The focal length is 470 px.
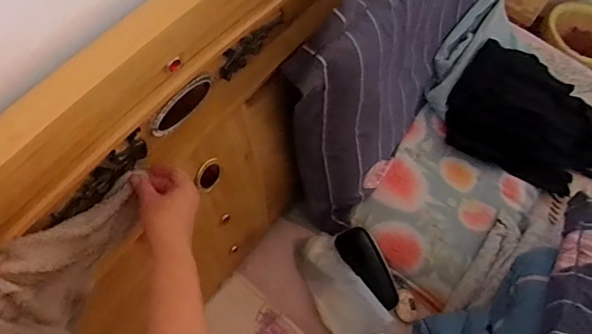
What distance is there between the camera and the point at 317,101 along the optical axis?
71.8cm

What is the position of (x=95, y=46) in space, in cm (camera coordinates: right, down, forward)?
(-17.6, -10.6, 41.0)

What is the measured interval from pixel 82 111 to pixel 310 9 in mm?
447

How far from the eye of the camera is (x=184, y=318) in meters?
0.398

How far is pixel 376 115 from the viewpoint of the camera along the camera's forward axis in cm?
81.7

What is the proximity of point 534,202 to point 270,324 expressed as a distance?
685 millimetres

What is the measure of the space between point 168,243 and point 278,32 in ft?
1.200

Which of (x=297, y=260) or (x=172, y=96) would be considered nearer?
(x=172, y=96)

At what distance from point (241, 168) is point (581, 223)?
1.947 ft

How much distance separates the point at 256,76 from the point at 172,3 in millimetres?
222

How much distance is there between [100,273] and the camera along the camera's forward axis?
557 millimetres

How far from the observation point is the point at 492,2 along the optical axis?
1137 millimetres

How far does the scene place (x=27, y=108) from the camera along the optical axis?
0.374m

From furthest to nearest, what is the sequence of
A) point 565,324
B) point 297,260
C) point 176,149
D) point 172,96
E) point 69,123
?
point 297,260, point 565,324, point 176,149, point 172,96, point 69,123

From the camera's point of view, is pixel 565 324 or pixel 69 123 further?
pixel 565 324

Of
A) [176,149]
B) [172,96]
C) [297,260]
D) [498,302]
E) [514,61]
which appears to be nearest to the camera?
[172,96]

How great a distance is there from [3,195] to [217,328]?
584 millimetres

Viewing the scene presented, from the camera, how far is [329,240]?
95.4cm

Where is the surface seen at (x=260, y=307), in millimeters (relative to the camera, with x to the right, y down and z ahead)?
(-70, 273, 908)

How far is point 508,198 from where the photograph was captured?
1.099 meters

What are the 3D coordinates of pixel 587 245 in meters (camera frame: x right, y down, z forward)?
(0.491, 0.133, 0.828)

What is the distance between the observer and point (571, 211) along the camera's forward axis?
0.905 m

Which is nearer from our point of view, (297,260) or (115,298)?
(115,298)
